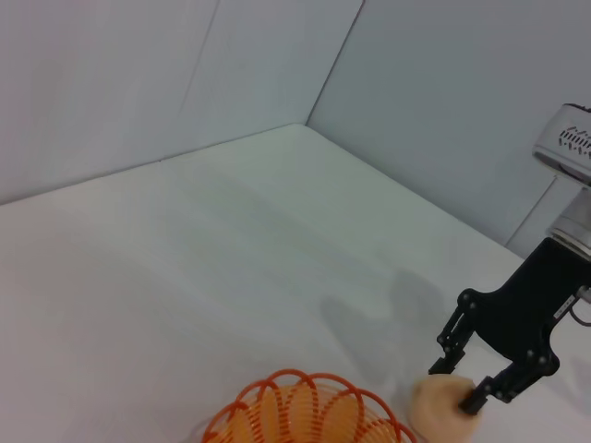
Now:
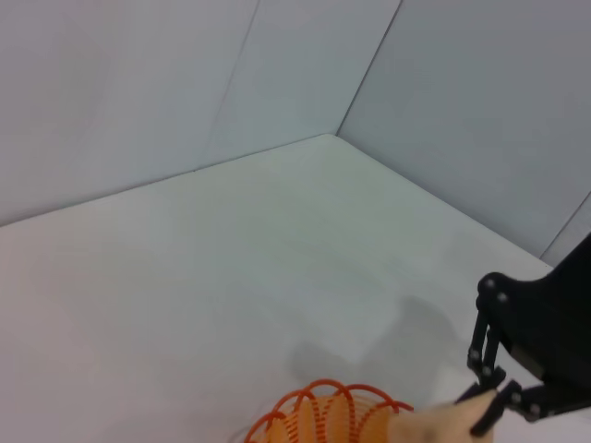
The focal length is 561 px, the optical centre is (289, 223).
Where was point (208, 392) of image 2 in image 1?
[171, 384]
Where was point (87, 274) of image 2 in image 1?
[47, 266]
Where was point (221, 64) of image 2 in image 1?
[185, 51]
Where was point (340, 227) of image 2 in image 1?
[308, 217]
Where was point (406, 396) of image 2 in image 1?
[371, 383]
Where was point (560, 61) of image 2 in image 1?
[524, 52]
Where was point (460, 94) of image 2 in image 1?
[427, 84]
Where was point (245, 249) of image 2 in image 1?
[211, 240]
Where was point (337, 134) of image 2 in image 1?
[307, 123]
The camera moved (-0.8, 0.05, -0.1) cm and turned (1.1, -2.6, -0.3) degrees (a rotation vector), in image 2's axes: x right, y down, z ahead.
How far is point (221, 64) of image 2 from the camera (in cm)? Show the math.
Match in image 1: (185, 51)
Lens distortion: small
Without the rotation = (185, 51) rotated by (-1.1, 2.6, 0.3) degrees = (213, 63)
Parallax in x = 213 − 221 = -8 px, too small to triangulate
Depth by eye ≈ 55.3 cm
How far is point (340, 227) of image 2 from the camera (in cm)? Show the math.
Match in image 1: (308, 217)
Lens distortion: small
Without the rotation = (308, 217) rotated by (-1.1, 2.6, 0.3) degrees = (334, 228)
Parallax in x = 334 − 340 = -6 px, too small to triangulate
Depth by eye ≈ 68.1 cm
